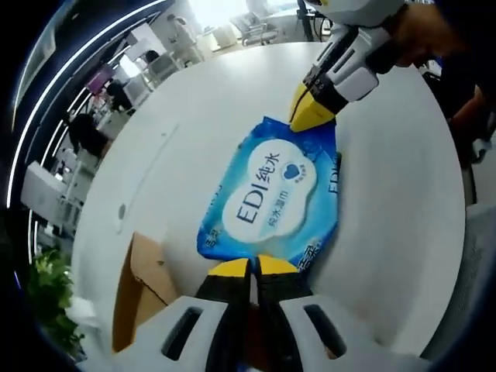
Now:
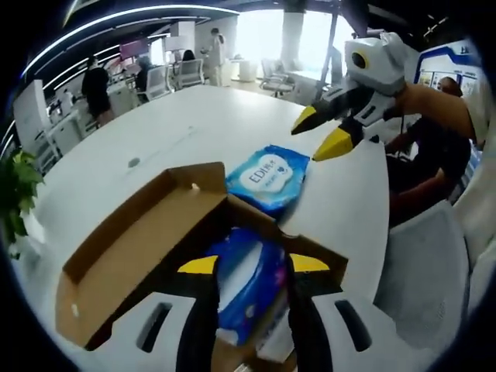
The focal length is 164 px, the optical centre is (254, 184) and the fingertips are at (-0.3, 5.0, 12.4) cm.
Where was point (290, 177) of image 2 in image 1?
[313, 183]
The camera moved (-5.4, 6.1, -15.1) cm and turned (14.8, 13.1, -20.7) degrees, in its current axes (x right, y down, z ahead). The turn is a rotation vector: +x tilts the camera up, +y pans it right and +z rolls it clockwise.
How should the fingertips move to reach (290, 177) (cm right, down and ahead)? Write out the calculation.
Same point in image 1: (313, 183)
Lens distortion: small
With the camera's turn undone = (313, 183) rotated by (-14.8, -13.1, 20.7) degrees = (265, 239)
Parallax in y = 239 - 177 = 62 px
Pixels from centre = 239 - 184 = 55 px
Depth = (focal length * move down - pixels from centre * move ahead) / parallax = (164 * 6.1 - 55 * (-15.1)) / 62 = (1000.4 - (-830.5)) / 62 = 1830.9 / 62 = 29.5 cm
Right of the camera ~ 6.6 cm
Down from the camera ~ -1.4 cm
Offset = (right, down, depth) - fingertips = (6.6, -1.4, 29.5) - (-0.3, 5.0, 12.4) = (6.9, -6.4, 17.1) cm
Between the fingers? no
